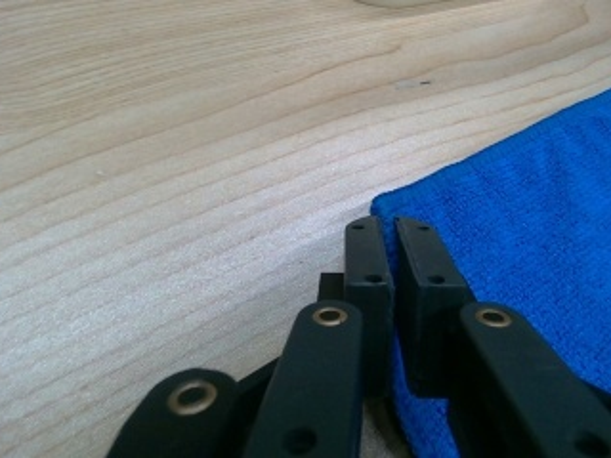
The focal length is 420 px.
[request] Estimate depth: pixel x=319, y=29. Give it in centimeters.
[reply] Close to 16.3 centimeters.
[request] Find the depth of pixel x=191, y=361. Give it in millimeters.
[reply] Estimated at 98 millimeters.
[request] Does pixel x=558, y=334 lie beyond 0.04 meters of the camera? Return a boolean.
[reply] true
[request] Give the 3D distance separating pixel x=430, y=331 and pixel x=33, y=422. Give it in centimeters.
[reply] The distance is about 8.1 centimeters.
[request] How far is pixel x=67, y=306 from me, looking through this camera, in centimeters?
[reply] Roughly 9.9 centimeters from the viewpoint.
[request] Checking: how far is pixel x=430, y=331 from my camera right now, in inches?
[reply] That's 2.9 inches.
